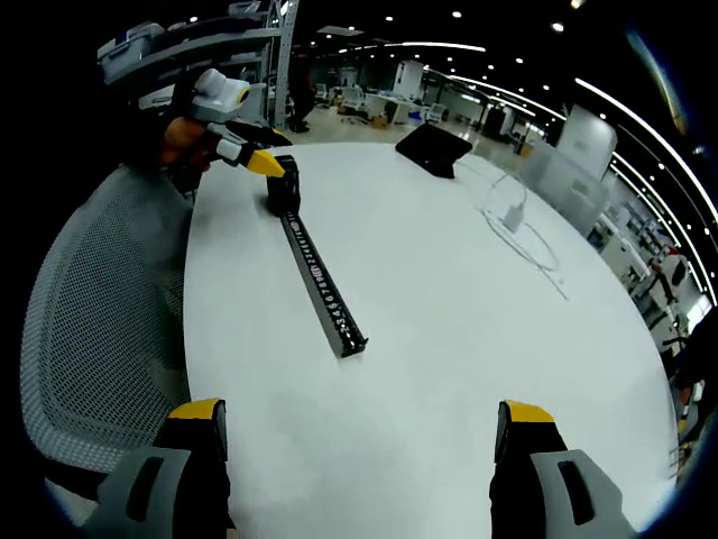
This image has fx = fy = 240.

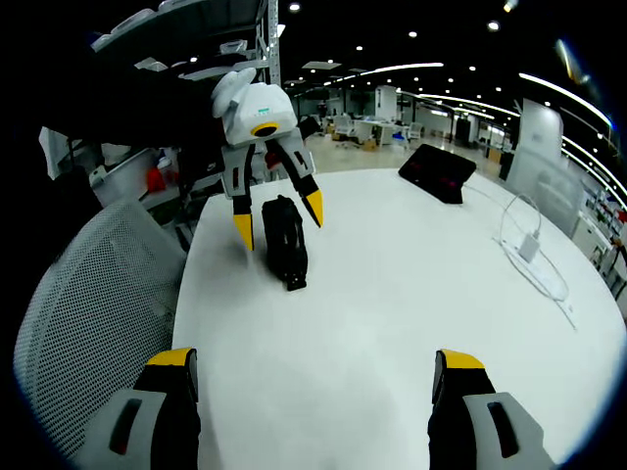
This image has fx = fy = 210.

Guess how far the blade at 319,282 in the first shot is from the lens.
about 10.2 in
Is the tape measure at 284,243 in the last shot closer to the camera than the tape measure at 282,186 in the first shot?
yep
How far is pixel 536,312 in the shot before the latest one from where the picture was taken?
about 11.8 in
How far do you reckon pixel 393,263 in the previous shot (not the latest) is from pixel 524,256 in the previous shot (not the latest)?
about 11.7 in
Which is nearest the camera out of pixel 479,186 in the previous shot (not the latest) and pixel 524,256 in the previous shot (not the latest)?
pixel 524,256 in the previous shot (not the latest)
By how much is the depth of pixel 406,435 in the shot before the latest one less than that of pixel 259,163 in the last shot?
34.4 in
